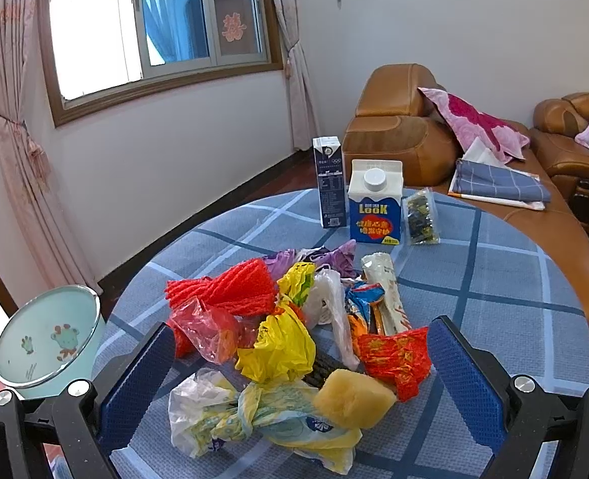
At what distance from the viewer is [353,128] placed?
1.219 metres

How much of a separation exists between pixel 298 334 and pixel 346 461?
0.099 meters

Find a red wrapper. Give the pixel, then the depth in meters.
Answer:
[395, 355], 0.216 meters

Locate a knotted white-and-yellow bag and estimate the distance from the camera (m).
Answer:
(252, 423), 0.177 m

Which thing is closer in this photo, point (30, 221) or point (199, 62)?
point (30, 221)

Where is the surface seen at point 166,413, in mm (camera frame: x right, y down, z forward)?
(-112, 151, 222)

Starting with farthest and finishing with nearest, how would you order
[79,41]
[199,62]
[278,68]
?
[278,68]
[199,62]
[79,41]

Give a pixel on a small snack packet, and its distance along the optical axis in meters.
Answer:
(422, 217), 0.436 meters

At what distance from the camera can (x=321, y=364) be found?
234 mm

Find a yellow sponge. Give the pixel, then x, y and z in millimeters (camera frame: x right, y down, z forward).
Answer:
(352, 400), at (34, 96, 164)

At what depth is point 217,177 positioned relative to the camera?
1942 millimetres

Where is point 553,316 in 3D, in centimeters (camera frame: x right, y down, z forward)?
(28.1, 8.6, 24.2)

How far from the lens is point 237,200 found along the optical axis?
2147mm

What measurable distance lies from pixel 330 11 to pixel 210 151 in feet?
5.391

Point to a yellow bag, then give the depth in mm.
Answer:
(277, 347), 192 mm

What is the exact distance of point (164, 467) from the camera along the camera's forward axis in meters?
0.175

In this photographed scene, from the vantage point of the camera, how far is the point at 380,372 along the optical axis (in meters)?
0.211

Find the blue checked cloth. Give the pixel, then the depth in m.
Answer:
(478, 267), 0.345 m

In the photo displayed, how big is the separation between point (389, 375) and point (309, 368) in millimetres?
58

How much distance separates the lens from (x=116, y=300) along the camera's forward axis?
134.3 centimetres

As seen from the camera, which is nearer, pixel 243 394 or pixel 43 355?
pixel 243 394

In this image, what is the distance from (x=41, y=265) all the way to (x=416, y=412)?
134.7 cm

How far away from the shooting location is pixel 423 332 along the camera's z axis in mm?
221
